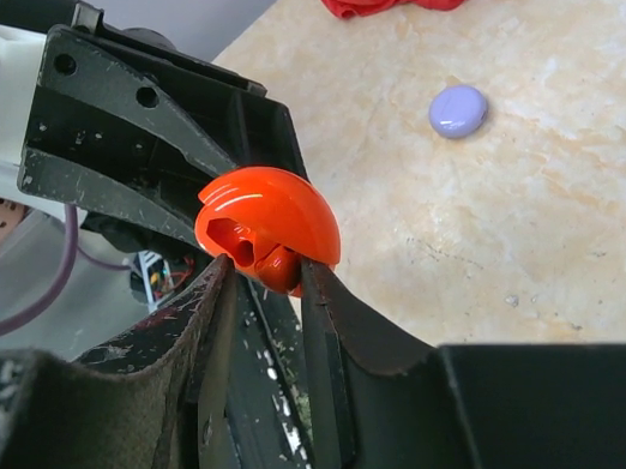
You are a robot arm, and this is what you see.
- Looking at the orange earbud, how wide is it?
- roughly 4.5 centimeters
